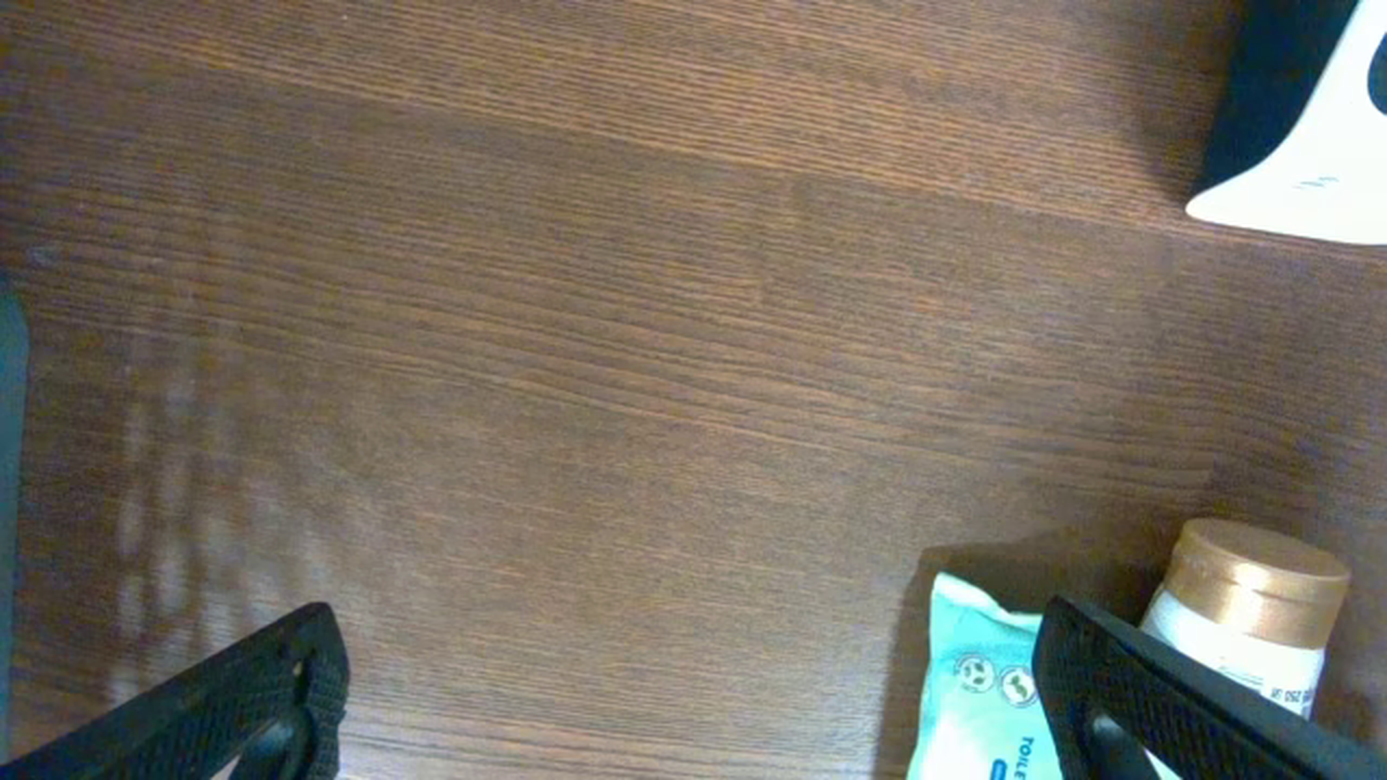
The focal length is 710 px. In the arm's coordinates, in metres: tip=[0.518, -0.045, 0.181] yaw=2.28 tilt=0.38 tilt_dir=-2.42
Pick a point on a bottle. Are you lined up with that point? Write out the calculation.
Bottle: pixel (1249, 596)
Where the gripper would land: (695, 437)
Offset right in the picture ≈ 0.193 m
Offset up in the picture ≈ -0.047 m
Picture right, in the arm's axes = (cos(yaw), sin(yaw)) = (cos(2.28), sin(2.28)) = (-0.651, 0.759)
Picture up, in the arm's axes = (-sin(yaw), cos(yaw)) = (-0.759, -0.651)
Move = offset right * picture right + offset up * picture up = 0.193 * (-0.651, 0.759) + (-0.047) * (-0.759, -0.651) = (-0.090, 0.177) m
Goal = tip + move = (0.518, -0.045) + (-0.090, 0.177) = (0.428, 0.132) m
Distance to move = sqrt((-0.090)^2 + 0.177^2) = 0.199 m
Lined up (within 0.02 m)? 0.199 >= 0.02, so no
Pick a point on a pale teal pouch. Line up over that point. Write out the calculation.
Pale teal pouch: pixel (984, 733)
Where the gripper would land: (695, 437)
Offset right in the picture ≈ 0.113 m
Offset up in the picture ≈ -0.110 m
Picture right, in the arm's axes = (cos(yaw), sin(yaw)) = (cos(2.28), sin(2.28)) = (-0.651, 0.759)
Picture up, in the arm's axes = (-sin(yaw), cos(yaw)) = (-0.759, -0.651)
Move = offset right * picture right + offset up * picture up = 0.113 * (-0.651, 0.759) + (-0.110) * (-0.759, -0.651) = (0.010, 0.157) m
Goal = tip + move = (0.518, -0.045) + (0.010, 0.157) = (0.528, 0.112) m
Distance to move = sqrt(0.010^2 + 0.157^2) = 0.157 m
Lined up to begin with (within 0.02 m)? 0.157 >= 0.02, so no
